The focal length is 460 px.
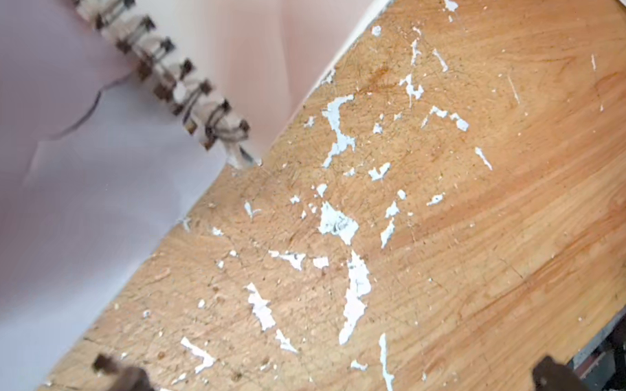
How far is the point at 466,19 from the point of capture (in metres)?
0.259

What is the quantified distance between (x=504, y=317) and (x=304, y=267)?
0.485ft

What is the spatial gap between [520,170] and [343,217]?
0.140m

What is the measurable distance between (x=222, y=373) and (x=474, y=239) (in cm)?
15.6

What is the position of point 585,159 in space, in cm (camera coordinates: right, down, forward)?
(20.1, -2.6, 33.3)

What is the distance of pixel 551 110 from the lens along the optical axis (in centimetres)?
30.8

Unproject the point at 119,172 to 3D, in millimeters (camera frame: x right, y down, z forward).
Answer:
(-67, -8, 165)

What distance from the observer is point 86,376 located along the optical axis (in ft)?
0.546

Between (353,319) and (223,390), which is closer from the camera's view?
(223,390)

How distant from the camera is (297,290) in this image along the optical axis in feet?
0.683

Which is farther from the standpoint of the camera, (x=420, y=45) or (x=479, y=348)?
(x=479, y=348)

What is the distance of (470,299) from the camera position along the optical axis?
0.270 m

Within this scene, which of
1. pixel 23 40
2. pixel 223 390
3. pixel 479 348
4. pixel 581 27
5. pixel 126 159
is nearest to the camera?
pixel 23 40

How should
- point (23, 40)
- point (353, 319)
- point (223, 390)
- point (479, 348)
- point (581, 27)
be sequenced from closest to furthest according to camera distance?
1. point (23, 40)
2. point (223, 390)
3. point (353, 319)
4. point (479, 348)
5. point (581, 27)

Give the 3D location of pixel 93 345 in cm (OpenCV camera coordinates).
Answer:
(-7.3, 4.6, 16.6)

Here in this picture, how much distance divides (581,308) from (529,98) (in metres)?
0.148

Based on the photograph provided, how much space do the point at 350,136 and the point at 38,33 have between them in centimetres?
13.0

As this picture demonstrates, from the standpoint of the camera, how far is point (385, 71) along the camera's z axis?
0.227 m

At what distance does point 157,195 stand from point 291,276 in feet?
0.219

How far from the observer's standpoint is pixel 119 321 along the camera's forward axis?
6.71 inches

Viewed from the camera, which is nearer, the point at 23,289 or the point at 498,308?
the point at 23,289

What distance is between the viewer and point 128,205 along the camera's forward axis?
16.8cm

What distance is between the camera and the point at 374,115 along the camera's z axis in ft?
0.740
